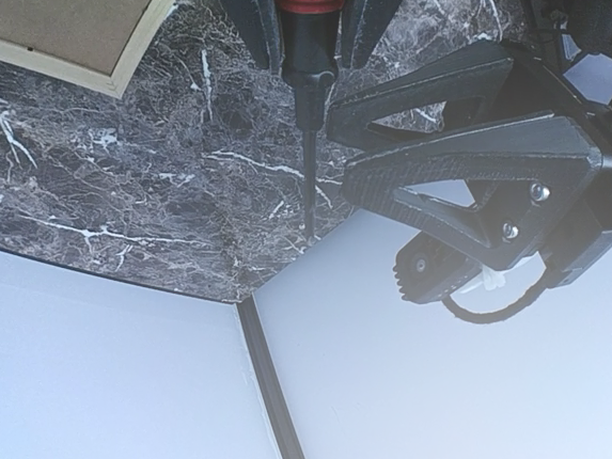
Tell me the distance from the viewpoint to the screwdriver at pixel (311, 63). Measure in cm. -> 8.6 cm
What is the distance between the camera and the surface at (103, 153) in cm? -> 36.1 cm
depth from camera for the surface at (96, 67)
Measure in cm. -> 26.4 cm
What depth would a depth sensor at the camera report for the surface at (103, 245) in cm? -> 47.1 cm
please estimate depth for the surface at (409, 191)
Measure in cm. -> 12.0 cm
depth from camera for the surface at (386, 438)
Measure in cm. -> 51.0 cm
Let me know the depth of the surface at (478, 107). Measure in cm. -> 13.2 cm
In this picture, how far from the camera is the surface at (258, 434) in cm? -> 59.1 cm
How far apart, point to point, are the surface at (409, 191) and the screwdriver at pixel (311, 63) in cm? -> 5.6 cm
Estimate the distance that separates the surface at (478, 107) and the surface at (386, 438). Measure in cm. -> 54.2 cm
